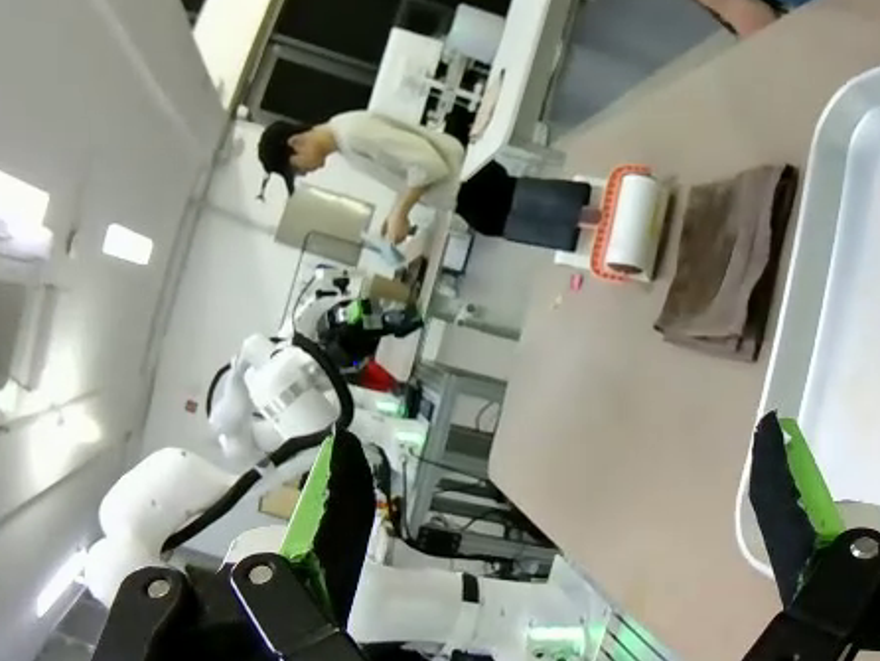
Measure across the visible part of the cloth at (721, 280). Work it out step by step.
Actual size ≈ 16.6 cm
Opposite edges: (705, 350), (746, 173)
Size in pixels = √((746 - 705)² + (350 - 173)²) = 182 px
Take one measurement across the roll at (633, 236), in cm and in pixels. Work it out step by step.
Actual size ≈ 10.9 cm
Opposite edges: (626, 272), (645, 176)
Size in pixels = √((645 - 626)² + (272 - 176)²) = 98 px
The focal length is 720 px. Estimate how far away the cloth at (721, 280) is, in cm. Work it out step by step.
Depth = focal length × actual size / size in pixels = 720 × 16.6 / 182 = 65.7 cm
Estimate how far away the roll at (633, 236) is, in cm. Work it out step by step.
Depth = focal length × actual size / size in pixels = 720 × 10.9 / 98 = 80.1 cm
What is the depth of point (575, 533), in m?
0.78
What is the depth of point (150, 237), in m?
4.30
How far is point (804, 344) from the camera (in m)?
0.49
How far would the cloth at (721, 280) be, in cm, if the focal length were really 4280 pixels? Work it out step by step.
Depth = focal length × actual size / size in pixels = 4280 × 16.6 / 182 = 390.4 cm
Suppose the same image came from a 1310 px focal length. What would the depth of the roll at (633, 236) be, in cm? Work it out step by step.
Depth = focal length × actual size / size in pixels = 1310 × 10.9 / 98 = 145.7 cm
